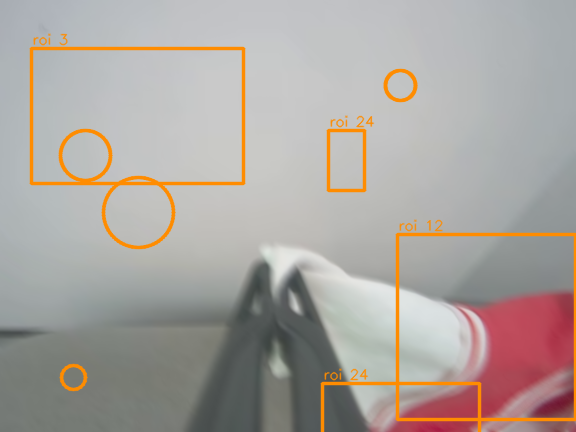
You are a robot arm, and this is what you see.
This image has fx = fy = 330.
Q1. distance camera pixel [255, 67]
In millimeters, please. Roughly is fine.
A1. 392

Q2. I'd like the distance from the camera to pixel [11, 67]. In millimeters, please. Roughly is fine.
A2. 374

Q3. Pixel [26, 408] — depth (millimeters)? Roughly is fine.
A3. 347

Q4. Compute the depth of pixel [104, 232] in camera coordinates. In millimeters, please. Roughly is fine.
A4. 548

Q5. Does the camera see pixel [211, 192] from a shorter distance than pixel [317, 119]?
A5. No

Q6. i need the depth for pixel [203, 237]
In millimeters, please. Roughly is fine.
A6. 626

